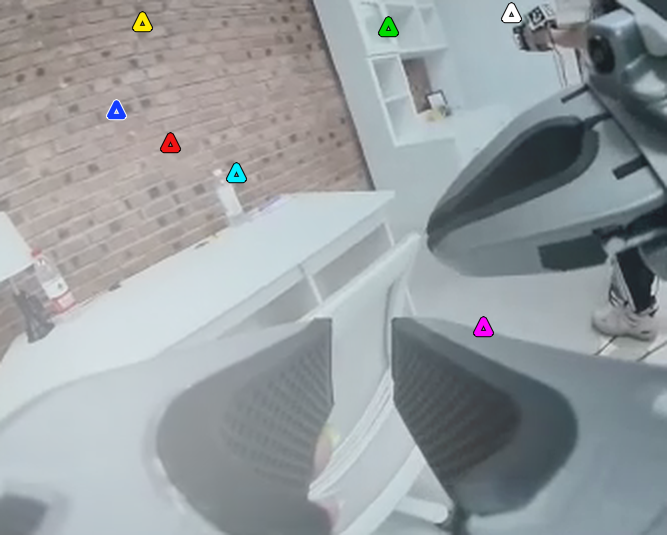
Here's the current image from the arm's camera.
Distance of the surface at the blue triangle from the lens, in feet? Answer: 3.1
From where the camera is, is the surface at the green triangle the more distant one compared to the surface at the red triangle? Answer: yes
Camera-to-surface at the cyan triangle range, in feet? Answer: 4.3
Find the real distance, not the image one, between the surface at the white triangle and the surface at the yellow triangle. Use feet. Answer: 7.7
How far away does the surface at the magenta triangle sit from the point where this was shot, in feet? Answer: 4.2
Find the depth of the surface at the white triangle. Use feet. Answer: 4.6
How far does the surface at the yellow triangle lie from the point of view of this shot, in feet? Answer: 2.9
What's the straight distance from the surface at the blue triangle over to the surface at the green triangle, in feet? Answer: 4.7
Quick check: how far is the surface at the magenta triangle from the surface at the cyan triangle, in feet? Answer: 4.3
